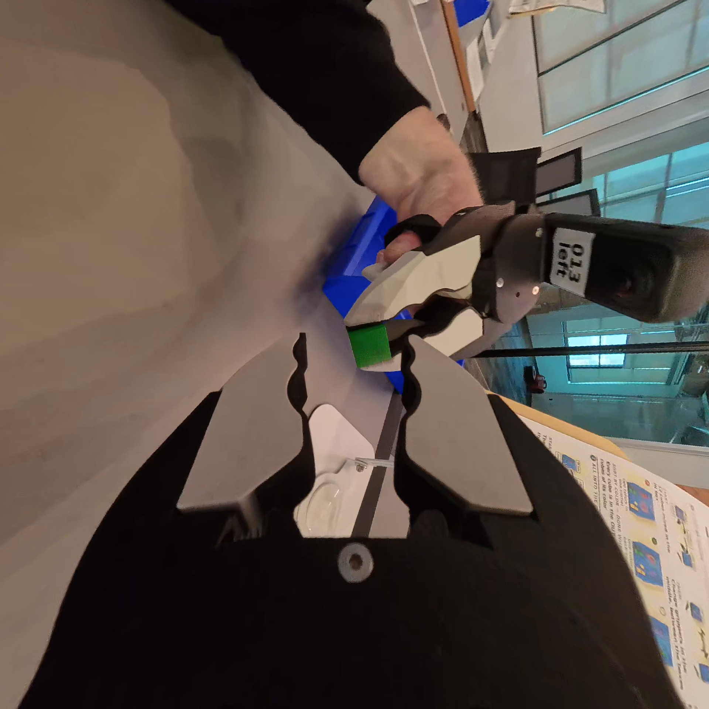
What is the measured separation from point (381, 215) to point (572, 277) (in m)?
0.296

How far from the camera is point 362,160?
0.256 m

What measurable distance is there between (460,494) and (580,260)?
183 mm

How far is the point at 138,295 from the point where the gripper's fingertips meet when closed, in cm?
19.3

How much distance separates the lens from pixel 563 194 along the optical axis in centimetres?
473.5

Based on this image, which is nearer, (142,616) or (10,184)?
(142,616)

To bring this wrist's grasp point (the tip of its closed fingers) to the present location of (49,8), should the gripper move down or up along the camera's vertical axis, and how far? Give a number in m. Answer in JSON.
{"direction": "up", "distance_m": 0.221}

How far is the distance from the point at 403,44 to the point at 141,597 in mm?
1342

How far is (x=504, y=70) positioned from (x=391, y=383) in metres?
5.163

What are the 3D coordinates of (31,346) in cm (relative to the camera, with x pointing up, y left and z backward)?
(0.5, 20.1, -18.5)

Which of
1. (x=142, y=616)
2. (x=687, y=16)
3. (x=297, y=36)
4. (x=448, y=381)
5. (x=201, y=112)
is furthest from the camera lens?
(x=687, y=16)

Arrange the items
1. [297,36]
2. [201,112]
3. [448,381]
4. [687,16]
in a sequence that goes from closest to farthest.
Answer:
[448,381] < [297,36] < [201,112] < [687,16]

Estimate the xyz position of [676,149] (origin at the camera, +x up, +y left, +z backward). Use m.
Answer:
(2.536, -3.979, -3.678)

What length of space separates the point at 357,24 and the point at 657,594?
55.7 centimetres

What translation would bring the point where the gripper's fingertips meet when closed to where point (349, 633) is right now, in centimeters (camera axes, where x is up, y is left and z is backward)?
(-4.8, 0.1, 10.2)

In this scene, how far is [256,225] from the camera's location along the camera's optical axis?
320 mm

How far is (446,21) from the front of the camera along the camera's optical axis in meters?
1.249

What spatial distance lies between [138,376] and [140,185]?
0.151 m

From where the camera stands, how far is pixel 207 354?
10.75 inches

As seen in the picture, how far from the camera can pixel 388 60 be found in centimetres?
23.8

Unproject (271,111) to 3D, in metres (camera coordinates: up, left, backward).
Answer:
(0.281, 0.096, -0.344)

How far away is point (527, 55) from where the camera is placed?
3.577 meters

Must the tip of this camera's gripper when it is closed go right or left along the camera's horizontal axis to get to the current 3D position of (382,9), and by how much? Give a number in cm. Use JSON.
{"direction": "right", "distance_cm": 7.8}

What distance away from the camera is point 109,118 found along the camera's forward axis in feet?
0.725

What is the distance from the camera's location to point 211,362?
0.901 ft

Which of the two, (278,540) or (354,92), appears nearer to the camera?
(278,540)

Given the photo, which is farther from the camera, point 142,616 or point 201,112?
point 201,112
